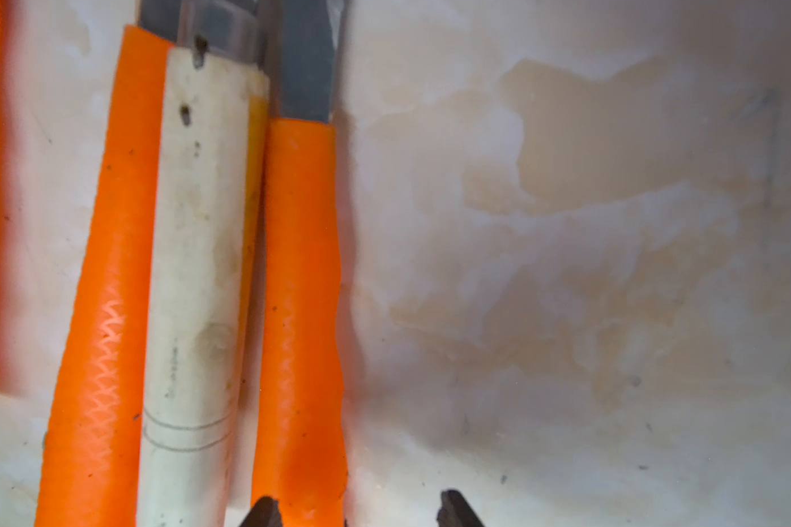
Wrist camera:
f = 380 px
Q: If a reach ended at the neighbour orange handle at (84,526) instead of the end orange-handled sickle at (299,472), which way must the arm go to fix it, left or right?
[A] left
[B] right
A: [B]
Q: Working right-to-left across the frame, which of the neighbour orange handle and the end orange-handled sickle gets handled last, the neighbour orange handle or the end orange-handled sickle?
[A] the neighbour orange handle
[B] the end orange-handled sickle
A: [A]
